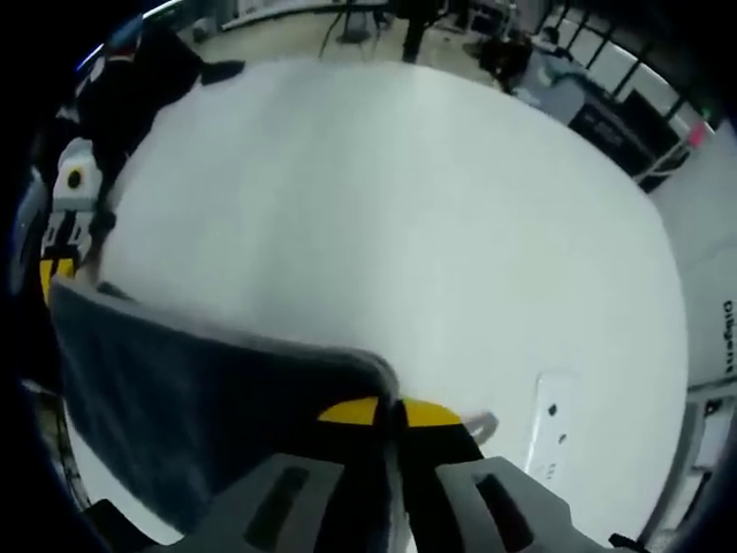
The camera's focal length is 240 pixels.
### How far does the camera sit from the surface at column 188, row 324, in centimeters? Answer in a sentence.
The estimated depth of the surface at column 188, row 324 from the camera is 13.2 cm.

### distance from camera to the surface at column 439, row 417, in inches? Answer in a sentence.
The distance from the camera to the surface at column 439, row 417 is 3.6 in.

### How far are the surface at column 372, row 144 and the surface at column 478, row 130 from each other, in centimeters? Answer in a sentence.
Measured in 3D, the distance from the surface at column 372, row 144 to the surface at column 478, row 130 is 13.7 cm.

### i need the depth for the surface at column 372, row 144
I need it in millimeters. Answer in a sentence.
The distance from the camera to the surface at column 372, row 144 is 199 mm.

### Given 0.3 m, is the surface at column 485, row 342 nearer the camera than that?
Yes.

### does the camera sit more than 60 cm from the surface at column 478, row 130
No.

